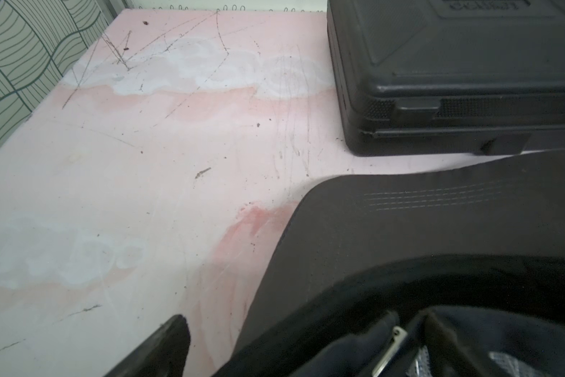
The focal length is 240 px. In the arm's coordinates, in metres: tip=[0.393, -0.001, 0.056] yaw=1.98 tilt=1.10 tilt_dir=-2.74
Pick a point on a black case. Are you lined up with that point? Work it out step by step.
Black case: pixel (491, 68)
Spot straight below the gripper: (306, 341)
Offset right in the picture ~ 0.115 m
Offset up in the picture ~ 0.128 m
Picture right, in the arm's axes = (cos(yaw), sin(yaw)) = (cos(1.98), sin(1.98)) = (-0.398, 0.917)
Picture up, in the arm's axes = (-sin(yaw), cos(yaw)) = (-0.917, -0.398)
Move = offset right * picture right + offset up * picture up = 0.115 * (-0.398, 0.917) + 0.128 * (-0.917, -0.398) = (-0.163, 0.055) m
Target = tip + move = (0.393, -0.001) + (-0.163, 0.055) = (0.230, 0.054) m
Length of the move = sqrt((-0.163)**2 + 0.055**2) = 0.172 m
Lined up (within 0.02 m)? 0.172 >= 0.02, so no
